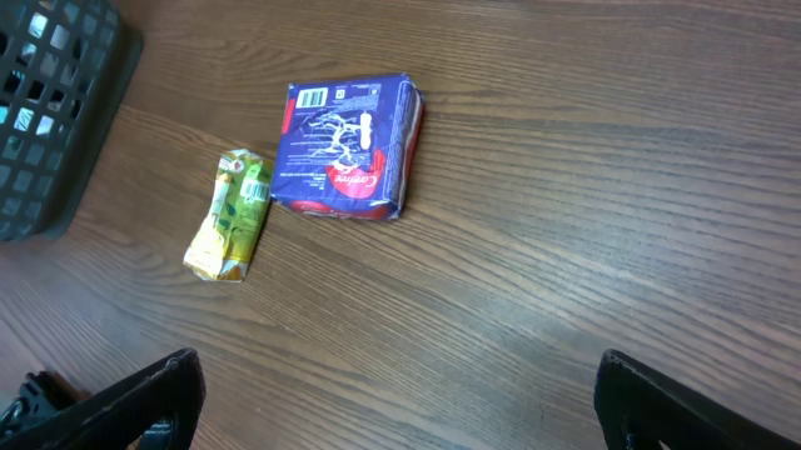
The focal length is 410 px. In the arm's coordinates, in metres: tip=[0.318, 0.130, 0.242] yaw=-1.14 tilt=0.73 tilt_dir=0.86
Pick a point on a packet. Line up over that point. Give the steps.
Packet: at (218, 256)
Where the gripper would land: (507, 330)
Error right in the picture ≈ -0.272 m
Error up in the picture ≈ 0.068 m
Picture right, in the arm's axes = (cos(yaw), sin(yaw)) = (cos(-1.14), sin(-1.14)) = (0.418, -0.909)
Picture up, in the arm's axes = (-sin(yaw), cos(yaw)) = (0.909, 0.418)
Move = error right · picture right + error up · picture up = -0.272 · (0.418, -0.909) + 0.068 · (0.909, 0.418) = (-0.052, 0.276) m
Target = tip + move = (0.318, 0.130) + (-0.052, 0.276) = (0.266, 0.406) m
Length of the move = √((-0.052)² + 0.276²) = 0.281 m
Lined up before the move (within 0.02 m)? 0.281 ≥ 0.02, so no
